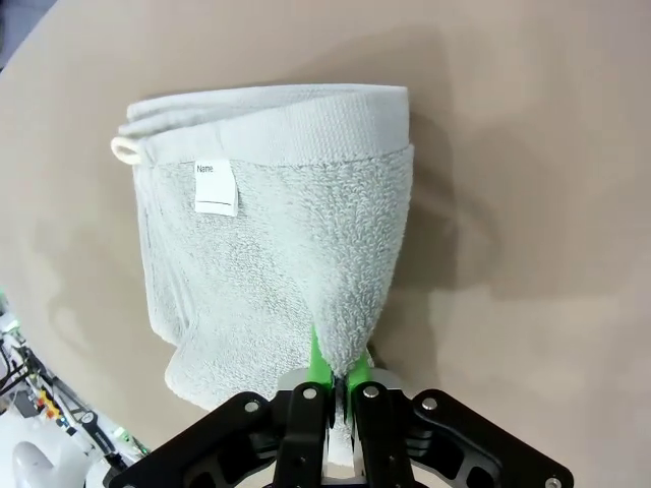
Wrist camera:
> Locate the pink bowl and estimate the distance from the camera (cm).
I can't see the pink bowl here.
> Does this frame include the can? (Y/N)
N
> What distance is pixel x=332, y=300 from the camera at?
The camera is 12.7 cm from pixel x=332, y=300.
> table visible? (Y/N)
Y
